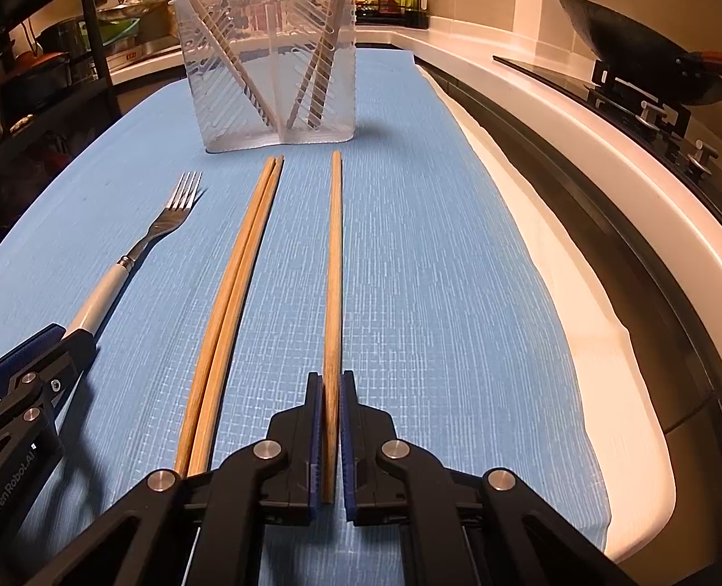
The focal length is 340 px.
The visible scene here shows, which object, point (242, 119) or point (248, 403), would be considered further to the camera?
point (242, 119)

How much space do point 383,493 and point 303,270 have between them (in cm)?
12.2

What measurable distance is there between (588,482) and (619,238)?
20.1cm

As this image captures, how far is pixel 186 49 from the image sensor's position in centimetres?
20.3

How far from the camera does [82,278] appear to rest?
0.165 meters

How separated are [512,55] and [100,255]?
0.868 meters

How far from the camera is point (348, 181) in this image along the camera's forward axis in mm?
232

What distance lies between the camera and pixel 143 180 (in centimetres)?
24.6

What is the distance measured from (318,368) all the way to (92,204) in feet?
0.853

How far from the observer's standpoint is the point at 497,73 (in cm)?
34.3

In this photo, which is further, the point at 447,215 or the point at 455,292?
the point at 447,215

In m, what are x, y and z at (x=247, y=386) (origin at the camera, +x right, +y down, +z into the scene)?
(-0.045, 0.037, 0.127)

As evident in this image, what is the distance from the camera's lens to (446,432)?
0.117m

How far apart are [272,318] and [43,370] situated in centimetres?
10.9

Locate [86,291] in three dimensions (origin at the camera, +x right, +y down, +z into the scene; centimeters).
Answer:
(-16.4, -0.2, 15.8)

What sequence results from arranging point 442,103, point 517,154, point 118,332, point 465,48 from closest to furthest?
point 118,332 < point 517,154 < point 442,103 < point 465,48

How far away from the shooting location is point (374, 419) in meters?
0.094

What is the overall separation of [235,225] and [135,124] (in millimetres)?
359

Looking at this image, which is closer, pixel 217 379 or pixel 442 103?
pixel 217 379

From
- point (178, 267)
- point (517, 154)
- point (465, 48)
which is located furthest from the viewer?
point (465, 48)

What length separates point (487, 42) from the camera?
0.793 meters

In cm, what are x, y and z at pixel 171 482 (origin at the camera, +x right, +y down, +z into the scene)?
(-4.1, 4.3, 5.9)

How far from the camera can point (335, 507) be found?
97mm
